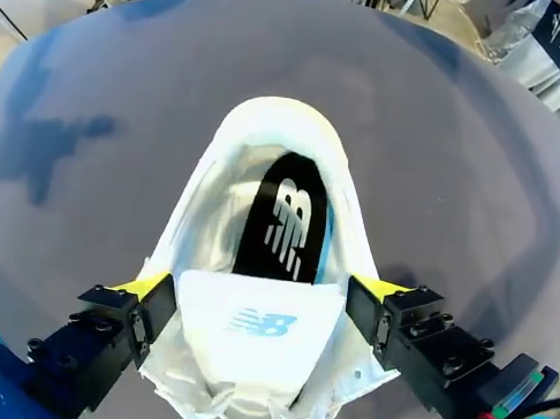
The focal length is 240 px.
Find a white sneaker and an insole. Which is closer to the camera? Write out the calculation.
White sneaker: pixel (259, 358), depth ≈ 9.2 cm
Insole: pixel (280, 248), depth ≈ 13.8 cm
Depths: 9.2 < 13.8
Answer: white sneaker
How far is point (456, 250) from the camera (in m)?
0.178
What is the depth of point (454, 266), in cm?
17.4
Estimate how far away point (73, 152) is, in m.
0.222
